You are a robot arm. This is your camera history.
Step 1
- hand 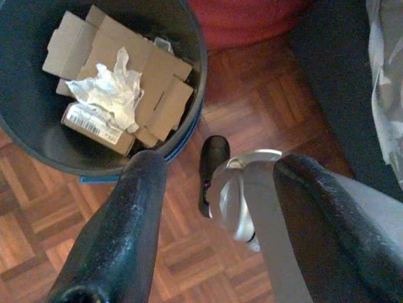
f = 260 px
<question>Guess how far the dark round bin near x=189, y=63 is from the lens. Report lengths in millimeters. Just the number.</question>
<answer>446</answer>
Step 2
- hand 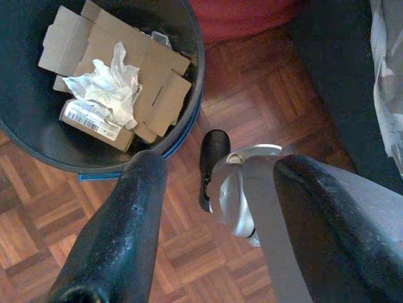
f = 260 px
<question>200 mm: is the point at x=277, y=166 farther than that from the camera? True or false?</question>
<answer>False.</answer>
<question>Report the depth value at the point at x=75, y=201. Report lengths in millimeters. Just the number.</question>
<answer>632</answer>
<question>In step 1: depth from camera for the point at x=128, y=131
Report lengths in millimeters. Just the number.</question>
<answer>467</answer>
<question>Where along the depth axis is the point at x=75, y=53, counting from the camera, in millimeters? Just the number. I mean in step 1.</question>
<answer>438</answer>
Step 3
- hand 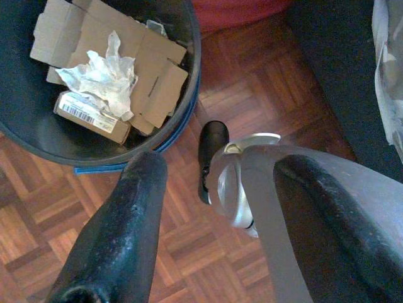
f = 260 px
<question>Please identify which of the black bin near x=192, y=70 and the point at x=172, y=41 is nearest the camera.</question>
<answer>black bin near x=192, y=70</answer>
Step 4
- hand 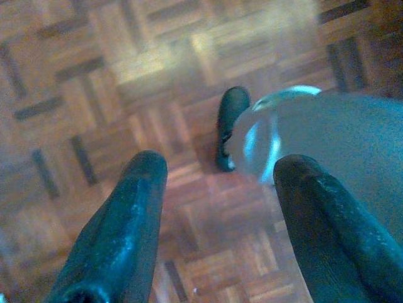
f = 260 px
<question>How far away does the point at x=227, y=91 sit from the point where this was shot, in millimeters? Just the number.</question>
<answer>616</answer>
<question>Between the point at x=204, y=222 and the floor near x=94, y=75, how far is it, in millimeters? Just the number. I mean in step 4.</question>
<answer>462</answer>
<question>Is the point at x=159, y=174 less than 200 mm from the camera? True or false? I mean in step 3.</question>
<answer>True.</answer>
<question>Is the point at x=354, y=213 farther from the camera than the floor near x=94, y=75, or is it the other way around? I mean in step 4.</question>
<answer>floor near x=94, y=75</answer>
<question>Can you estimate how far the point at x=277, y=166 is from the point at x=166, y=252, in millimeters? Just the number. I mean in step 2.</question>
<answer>613</answer>
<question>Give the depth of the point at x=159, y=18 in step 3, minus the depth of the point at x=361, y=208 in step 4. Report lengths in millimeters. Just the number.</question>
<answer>379</answer>
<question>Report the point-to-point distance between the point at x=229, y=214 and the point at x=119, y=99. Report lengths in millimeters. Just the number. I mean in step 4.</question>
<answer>402</answer>
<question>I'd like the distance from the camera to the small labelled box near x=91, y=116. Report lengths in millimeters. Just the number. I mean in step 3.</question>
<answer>442</answer>
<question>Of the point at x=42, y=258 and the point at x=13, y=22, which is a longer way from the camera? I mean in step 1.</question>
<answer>point at x=42, y=258</answer>
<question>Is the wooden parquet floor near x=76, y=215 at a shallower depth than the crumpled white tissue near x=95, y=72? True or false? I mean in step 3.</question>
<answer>False.</answer>
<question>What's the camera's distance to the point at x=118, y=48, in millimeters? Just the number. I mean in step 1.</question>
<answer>468</answer>
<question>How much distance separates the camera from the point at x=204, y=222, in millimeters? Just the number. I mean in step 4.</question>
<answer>666</answer>
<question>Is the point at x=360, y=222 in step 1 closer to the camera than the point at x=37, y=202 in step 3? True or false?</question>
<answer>True.</answer>
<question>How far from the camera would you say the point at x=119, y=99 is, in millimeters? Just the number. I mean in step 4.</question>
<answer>625</answer>
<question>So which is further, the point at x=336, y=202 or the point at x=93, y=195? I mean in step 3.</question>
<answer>point at x=93, y=195</answer>
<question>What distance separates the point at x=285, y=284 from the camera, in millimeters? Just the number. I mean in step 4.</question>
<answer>684</answer>
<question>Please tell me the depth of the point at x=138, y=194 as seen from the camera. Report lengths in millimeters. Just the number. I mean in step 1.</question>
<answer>68</answer>
